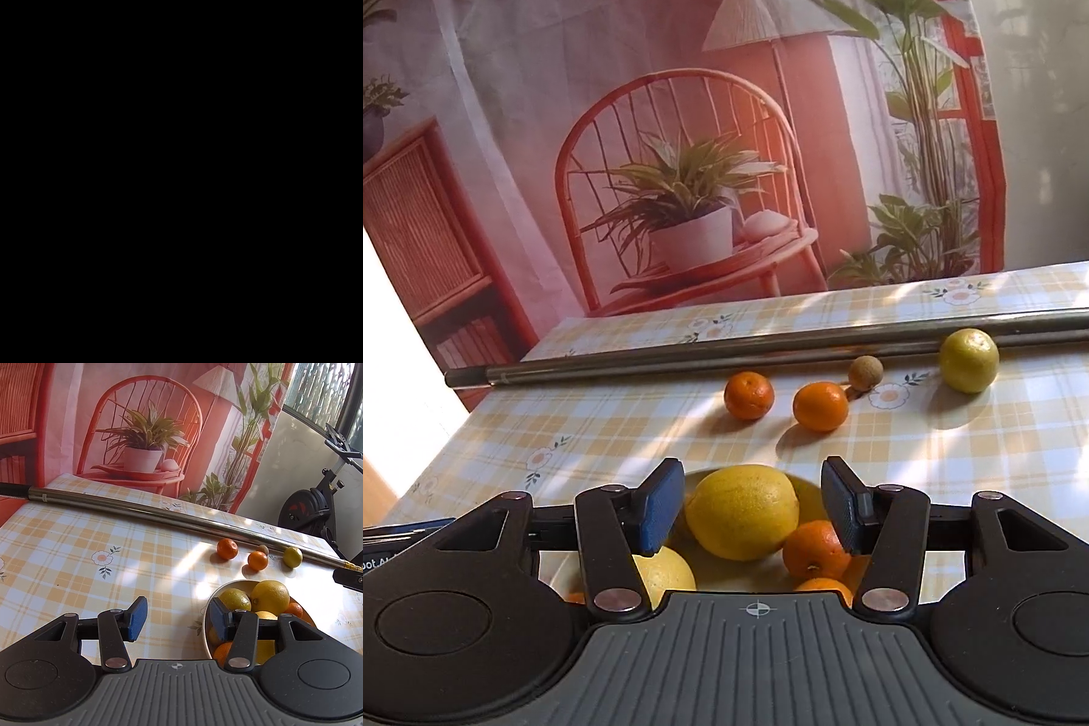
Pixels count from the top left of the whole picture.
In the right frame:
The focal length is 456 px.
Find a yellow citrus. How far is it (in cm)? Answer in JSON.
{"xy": [744, 510], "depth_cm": 22.7}
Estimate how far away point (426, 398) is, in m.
1.092
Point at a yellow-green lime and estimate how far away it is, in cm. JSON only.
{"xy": [968, 360], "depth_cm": 29.4}
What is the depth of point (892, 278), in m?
0.901
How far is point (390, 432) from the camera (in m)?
0.949
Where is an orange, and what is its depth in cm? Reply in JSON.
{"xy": [815, 550], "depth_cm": 21.1}
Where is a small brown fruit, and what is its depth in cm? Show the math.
Position in the image: (865, 372)
Opposite edges: (865, 355), (865, 393)
Apparent span = 393 - 355 = 38 px
True span: about 2.9 cm
Depth = focal length * true span / apparent span = 456 * 2.9 / 38 = 34.8 cm
